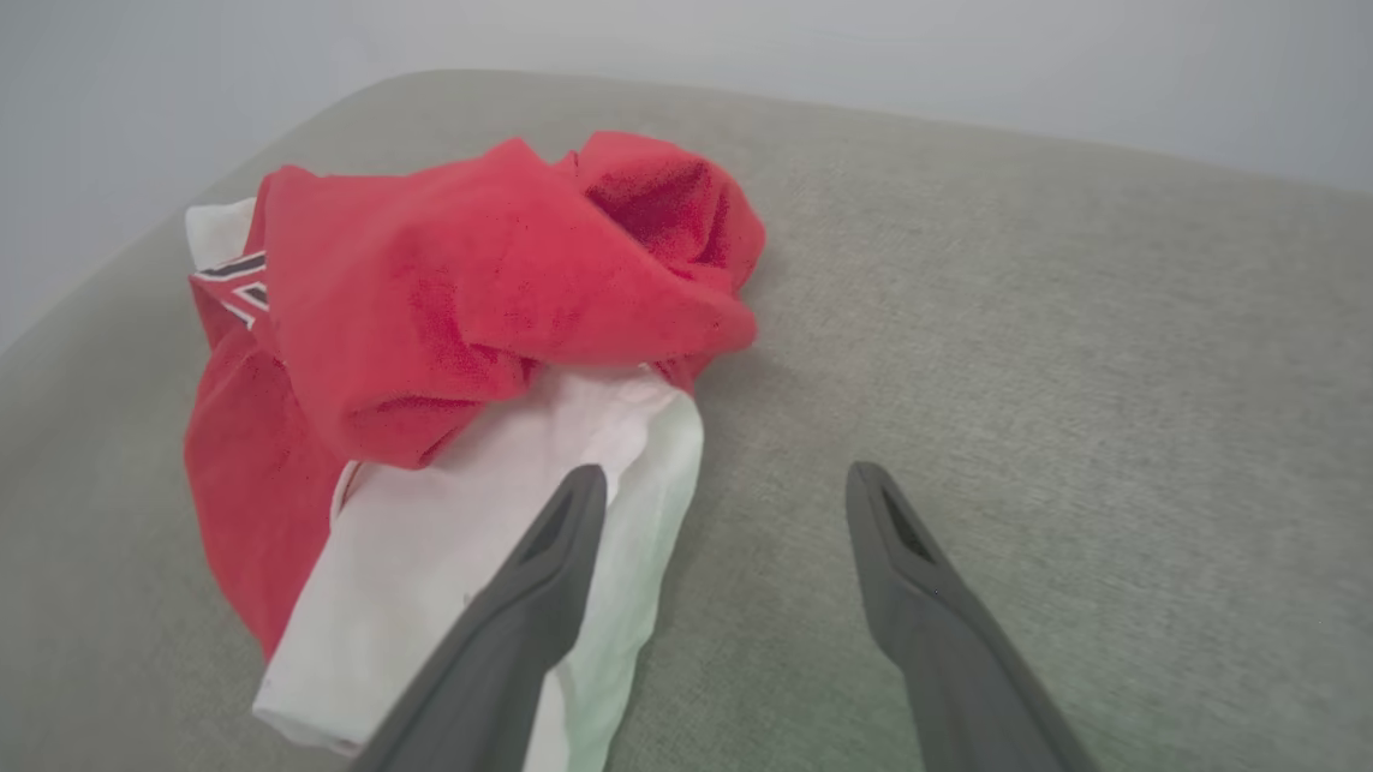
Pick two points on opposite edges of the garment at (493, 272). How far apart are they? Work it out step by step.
Actual size ≈ 20.2 cm
Endpoints: (187, 467), (685, 151)
Apparent size = √((685 − 187)² + (467 − 151)²) = 590 px
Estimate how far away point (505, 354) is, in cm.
15.2
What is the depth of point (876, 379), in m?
0.212
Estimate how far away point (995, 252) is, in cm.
24.4
